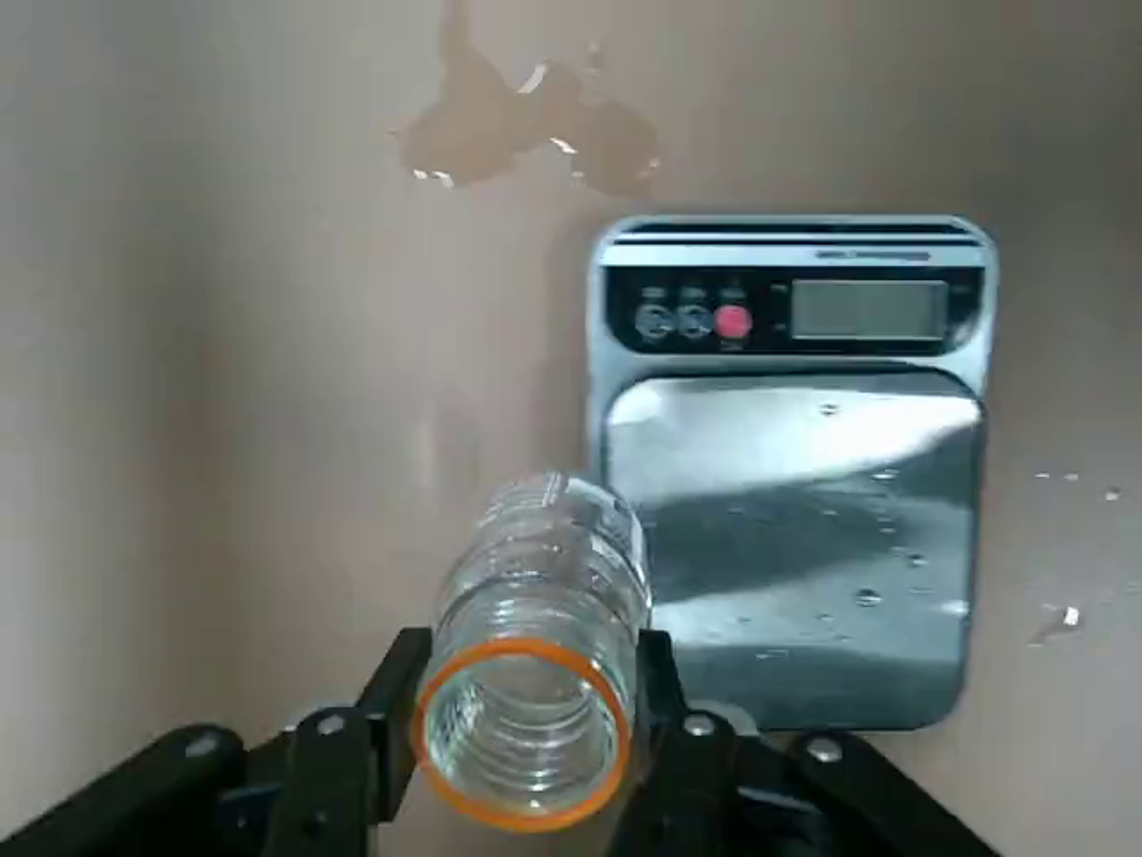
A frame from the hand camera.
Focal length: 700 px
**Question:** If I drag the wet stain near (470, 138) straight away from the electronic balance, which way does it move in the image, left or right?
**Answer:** left

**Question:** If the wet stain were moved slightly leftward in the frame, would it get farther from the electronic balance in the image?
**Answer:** yes

